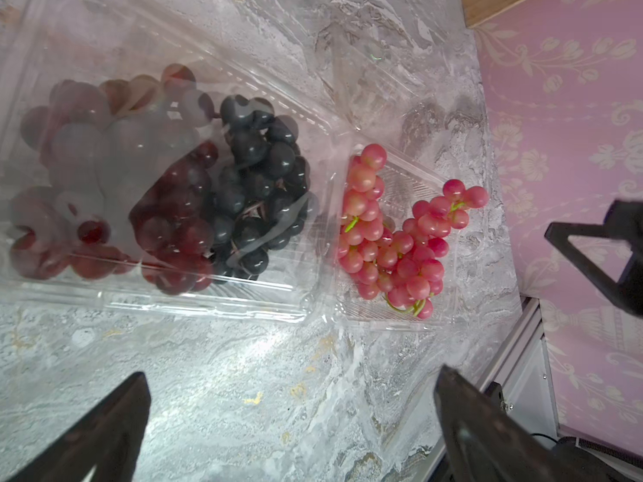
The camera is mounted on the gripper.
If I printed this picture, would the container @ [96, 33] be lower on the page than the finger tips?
no
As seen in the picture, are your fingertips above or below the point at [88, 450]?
above
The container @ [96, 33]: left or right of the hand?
left
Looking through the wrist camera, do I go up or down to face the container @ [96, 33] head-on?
up
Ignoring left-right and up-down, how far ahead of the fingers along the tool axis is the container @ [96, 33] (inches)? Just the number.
5.5
